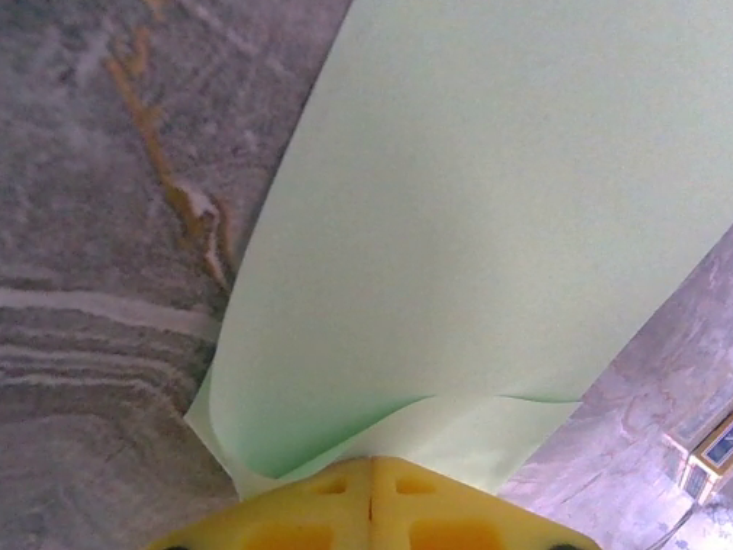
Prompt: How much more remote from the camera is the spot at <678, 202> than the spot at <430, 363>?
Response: 0.9 inches

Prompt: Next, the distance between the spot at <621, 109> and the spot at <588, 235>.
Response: 0.9 inches

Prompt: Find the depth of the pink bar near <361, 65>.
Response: pink bar not visible

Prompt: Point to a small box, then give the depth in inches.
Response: <725, 434>, 13.1 inches

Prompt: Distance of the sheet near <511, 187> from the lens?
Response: 2.9 inches

